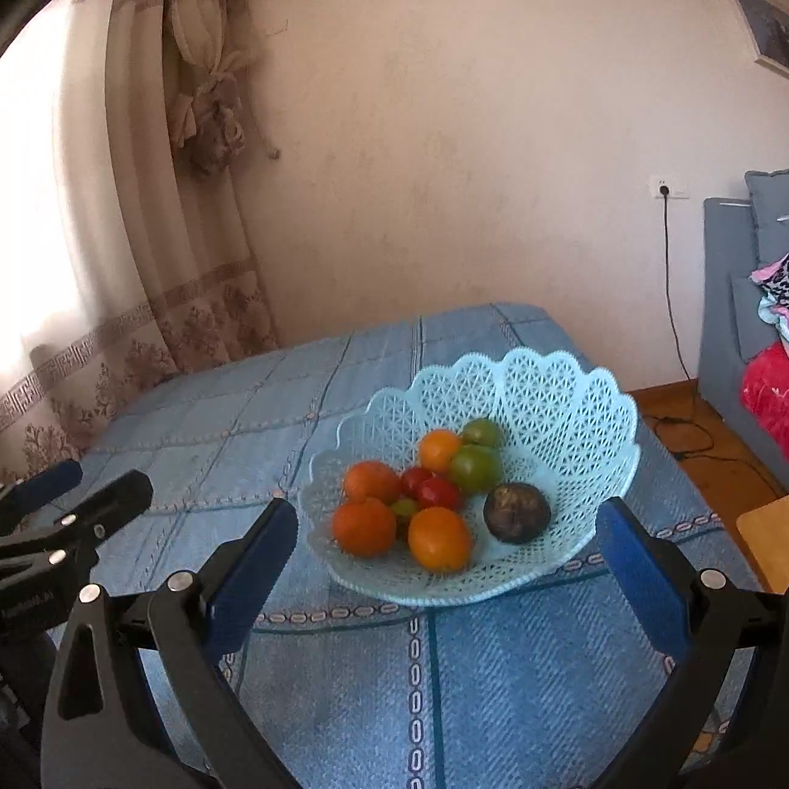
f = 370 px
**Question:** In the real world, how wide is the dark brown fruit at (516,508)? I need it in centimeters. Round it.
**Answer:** 4 cm.

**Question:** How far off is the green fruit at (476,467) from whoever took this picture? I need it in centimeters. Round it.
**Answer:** 24 cm.

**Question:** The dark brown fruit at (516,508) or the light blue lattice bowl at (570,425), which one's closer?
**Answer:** The dark brown fruit.

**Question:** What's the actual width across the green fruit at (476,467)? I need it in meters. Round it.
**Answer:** 0.03 m.

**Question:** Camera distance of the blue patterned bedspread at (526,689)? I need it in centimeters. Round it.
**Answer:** 13 cm.

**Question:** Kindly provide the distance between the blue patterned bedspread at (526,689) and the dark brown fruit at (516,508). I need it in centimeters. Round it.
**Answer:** 10 cm.

